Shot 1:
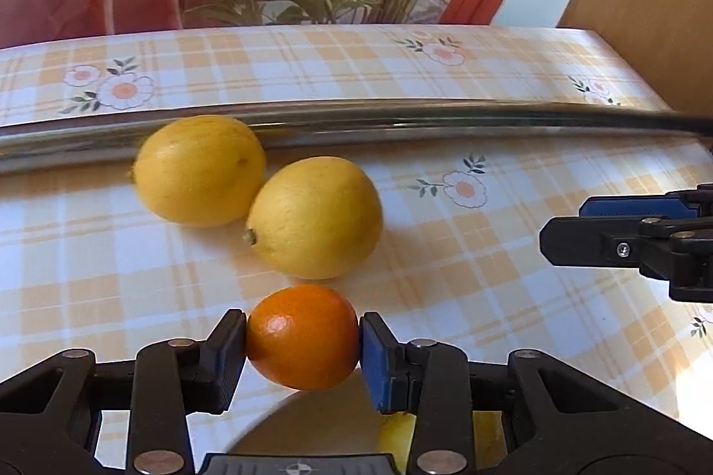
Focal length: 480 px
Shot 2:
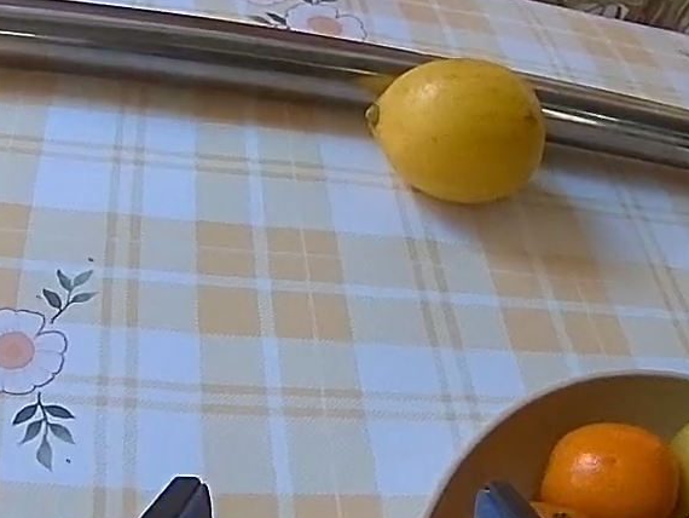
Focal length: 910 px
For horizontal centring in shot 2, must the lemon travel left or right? left
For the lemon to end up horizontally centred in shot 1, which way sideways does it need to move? right
